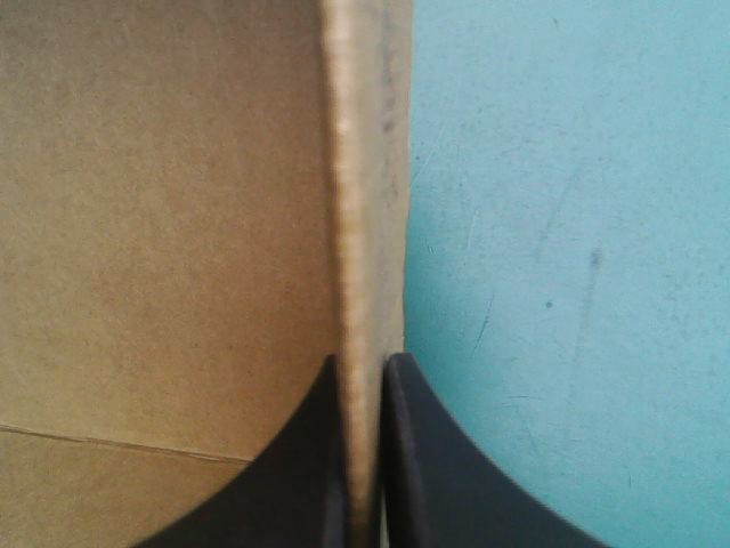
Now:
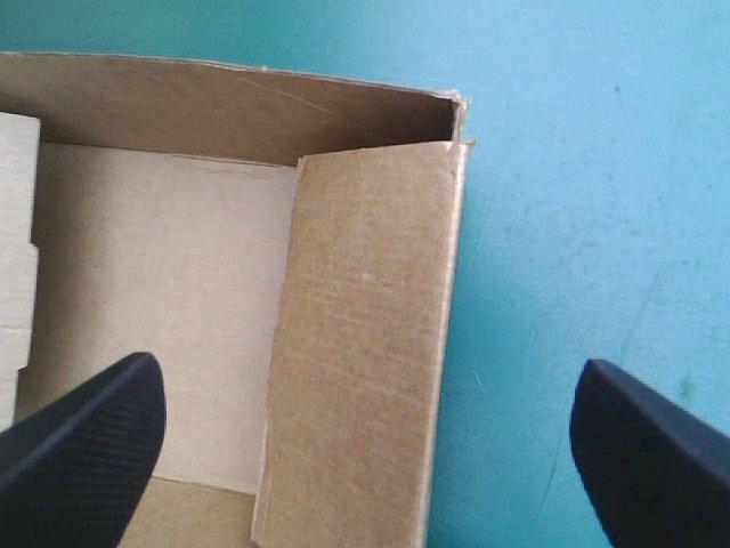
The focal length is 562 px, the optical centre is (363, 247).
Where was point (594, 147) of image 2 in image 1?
[536, 65]
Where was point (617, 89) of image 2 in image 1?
[556, 20]
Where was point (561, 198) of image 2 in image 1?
[507, 103]
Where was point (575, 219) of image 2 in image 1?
[517, 121]
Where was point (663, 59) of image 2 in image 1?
[592, 0]
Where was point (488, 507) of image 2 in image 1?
[430, 352]
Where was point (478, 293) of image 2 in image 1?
[435, 177]
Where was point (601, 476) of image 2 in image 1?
on the gripper
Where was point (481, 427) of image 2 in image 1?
[429, 286]
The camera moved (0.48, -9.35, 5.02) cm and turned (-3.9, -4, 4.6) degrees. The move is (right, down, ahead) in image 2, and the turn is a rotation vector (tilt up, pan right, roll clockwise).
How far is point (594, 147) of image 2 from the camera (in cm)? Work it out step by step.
Match in image 1: (536, 65)
Lens distortion: small
With the camera's turn undone = (536, 65) rotated by (3.9, 4, -4.6) degrees = (567, 1)
Shift in y = 1 - 147 = -146 px
Pixels from centre = 1 - 247 = -246 px
Depth = (focal length * move down - pixels from centre * move ahead) / shift = (562 * (-9.35) - (-246) * 5.02) / (-146) = (-5254.7 - (-1234.92)) / (-146) = -4019.78 / (-146) = 27.5 cm
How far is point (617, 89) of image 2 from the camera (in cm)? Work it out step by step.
Match in image 1: (556, 20)
Lens distortion: small
With the camera's turn undone = (556, 20) rotated by (3.9, 4, -4.6) degrees = (586, -50)
Shift in y = -50 - 89 = -139 px
Pixels from centre = -50 - 247 = -297 px
Depth = (focal length * move down - pixels from centre * move ahead) / shift = (562 * (-9.35) - (-297) * 5.02) / (-139) = (-5254.7 - (-1490.94)) / (-139) = -3763.76 / (-139) = 27.1 cm
